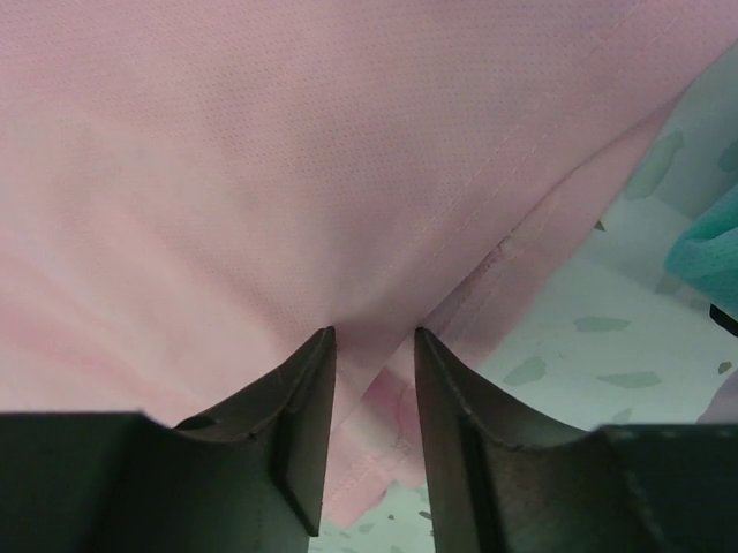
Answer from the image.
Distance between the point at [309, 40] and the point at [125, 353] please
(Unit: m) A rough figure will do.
roughly 0.15 m
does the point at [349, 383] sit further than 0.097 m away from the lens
yes
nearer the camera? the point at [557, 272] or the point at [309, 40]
Pretty sure it's the point at [309, 40].
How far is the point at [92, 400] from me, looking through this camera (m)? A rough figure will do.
Looks like 0.21 m.
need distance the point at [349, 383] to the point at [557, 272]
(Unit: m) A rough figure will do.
It comes to 0.08 m.
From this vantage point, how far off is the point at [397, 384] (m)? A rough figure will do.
About 0.17 m from the camera.
